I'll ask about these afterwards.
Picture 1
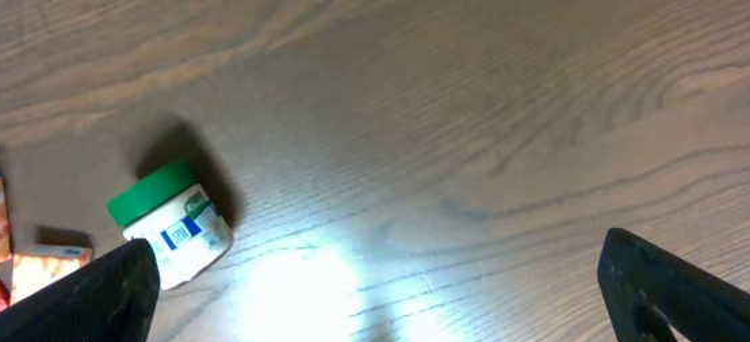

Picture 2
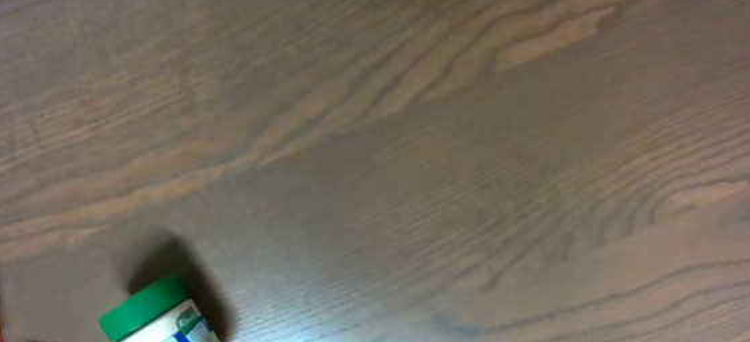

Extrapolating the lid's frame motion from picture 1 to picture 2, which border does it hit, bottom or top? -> bottom
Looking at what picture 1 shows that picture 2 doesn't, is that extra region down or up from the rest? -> down
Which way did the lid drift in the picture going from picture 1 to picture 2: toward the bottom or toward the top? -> toward the bottom
